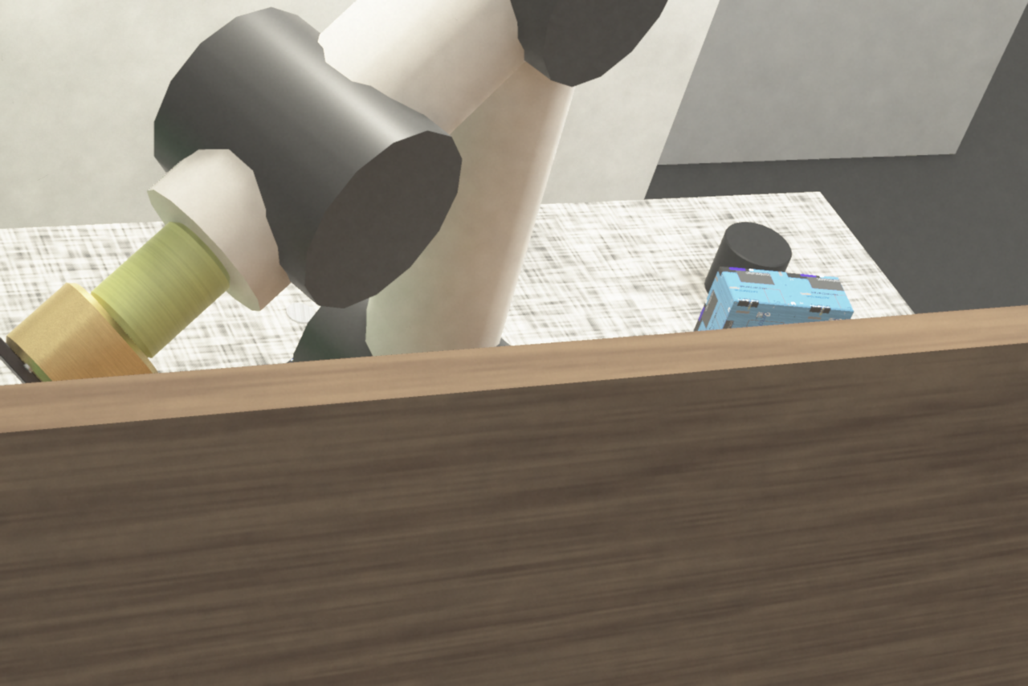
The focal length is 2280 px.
### Which is further off, point <1009, 95> or the coin at <299, 312>? Tell me briefly.
Looks like point <1009, 95>.

### How far from the camera would you say point <752, 287> is? Answer in m. Tell me briefly.
About 1.55 m from the camera.

### distance from camera to point <704, 287>? Answer in m. Tell me briefly.
Around 1.84 m.

### Is point <1025, 38> more in the foreground than point <162, 77>?
No.

### In this photo, does point <447, 232> lie less than 0.6 m from the point the shot was taken from?
No.

### Please give distance of point <1009, 95> from the coin at <299, 312>. Answer in m. Tell me briefly.
2.59 m or so.

### How far from the camera would you say point <719, 247> is? Answer in m. Tell me briefly.
About 1.82 m from the camera.

